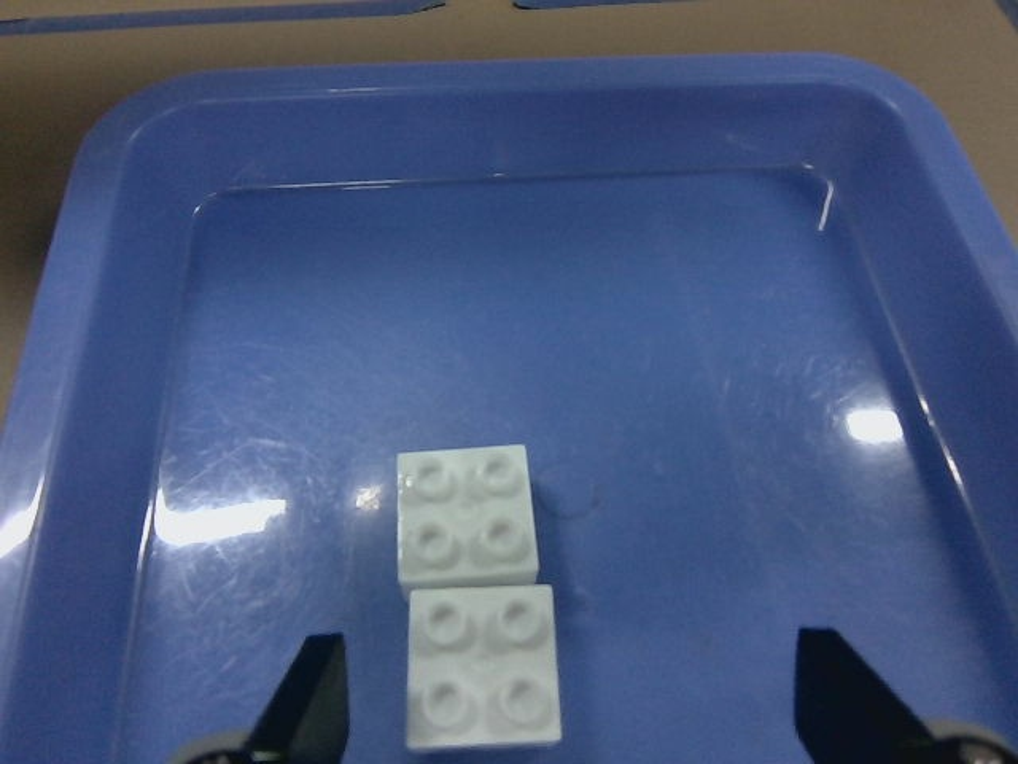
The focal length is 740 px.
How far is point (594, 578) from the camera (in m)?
0.204
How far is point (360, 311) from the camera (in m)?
0.244
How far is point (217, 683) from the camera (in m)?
0.186
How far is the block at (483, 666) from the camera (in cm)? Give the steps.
Actual size ≈ 3.3 cm
Opposite edges: (409, 670), (556, 664)
Apparent size = √((556 − 409)² + (670 − 664)²) = 147 px
Distance = focal length × actual size ÷ apparent size = 740 × 3.3 ÷ 147 = 16.6 cm
